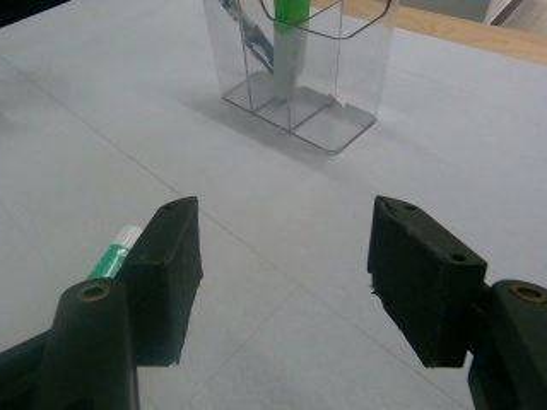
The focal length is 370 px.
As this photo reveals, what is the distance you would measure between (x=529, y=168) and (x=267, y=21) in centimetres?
19.6

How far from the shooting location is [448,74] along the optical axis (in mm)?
330

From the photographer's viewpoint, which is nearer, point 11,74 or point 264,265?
point 264,265

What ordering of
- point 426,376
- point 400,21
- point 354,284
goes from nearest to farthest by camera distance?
point 426,376
point 354,284
point 400,21

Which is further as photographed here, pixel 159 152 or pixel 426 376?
pixel 159 152

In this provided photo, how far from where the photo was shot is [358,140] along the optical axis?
280mm

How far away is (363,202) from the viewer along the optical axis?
241mm

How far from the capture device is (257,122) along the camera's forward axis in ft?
0.999

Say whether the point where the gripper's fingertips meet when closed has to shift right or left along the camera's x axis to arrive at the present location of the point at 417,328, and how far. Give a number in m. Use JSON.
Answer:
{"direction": "right", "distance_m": 0.029}

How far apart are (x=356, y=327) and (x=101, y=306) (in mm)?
151

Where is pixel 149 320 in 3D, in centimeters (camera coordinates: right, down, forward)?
(-2.5, 2.3, 7.2)

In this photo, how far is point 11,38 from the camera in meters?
0.451

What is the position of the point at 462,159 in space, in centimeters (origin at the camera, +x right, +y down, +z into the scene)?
(12.9, -3.1, 26.1)

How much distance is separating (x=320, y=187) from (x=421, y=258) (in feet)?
0.572

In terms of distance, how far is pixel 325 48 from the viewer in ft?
0.707

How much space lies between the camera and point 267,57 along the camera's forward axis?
0.832ft

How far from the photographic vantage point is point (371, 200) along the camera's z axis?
241 millimetres

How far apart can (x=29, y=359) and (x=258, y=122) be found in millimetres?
264

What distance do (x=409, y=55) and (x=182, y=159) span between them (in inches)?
9.33

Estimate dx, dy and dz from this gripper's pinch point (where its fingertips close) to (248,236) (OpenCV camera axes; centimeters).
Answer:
(-1.8, 1.3, 11.6)

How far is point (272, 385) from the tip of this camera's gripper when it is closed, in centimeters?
9.7

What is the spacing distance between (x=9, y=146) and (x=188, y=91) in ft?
0.533

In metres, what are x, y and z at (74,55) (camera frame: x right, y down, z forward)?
(-0.228, -0.171, 0.410)

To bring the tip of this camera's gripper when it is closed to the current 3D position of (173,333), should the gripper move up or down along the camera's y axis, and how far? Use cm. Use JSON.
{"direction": "down", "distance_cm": 2.0}

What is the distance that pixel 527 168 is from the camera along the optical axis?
0.253 meters

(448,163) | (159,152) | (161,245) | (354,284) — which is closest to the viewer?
(161,245)

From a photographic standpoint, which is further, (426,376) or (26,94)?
(26,94)
